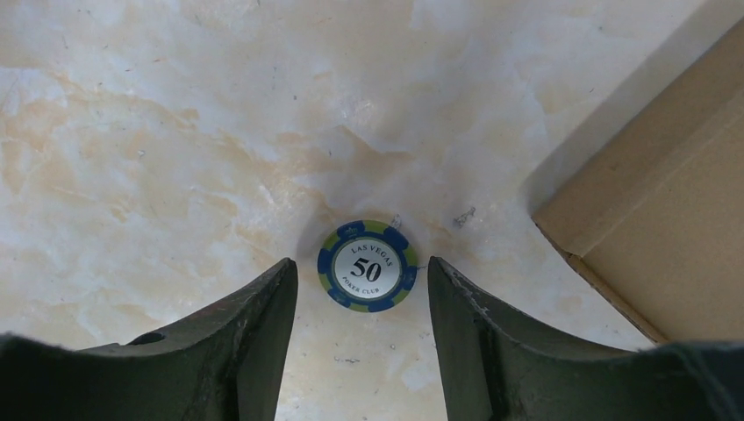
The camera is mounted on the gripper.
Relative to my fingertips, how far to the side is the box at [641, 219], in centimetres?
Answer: Right: 10.5 cm.
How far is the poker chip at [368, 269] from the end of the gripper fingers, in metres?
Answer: 0.006 m.
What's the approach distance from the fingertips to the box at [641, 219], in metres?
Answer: 0.008 m.
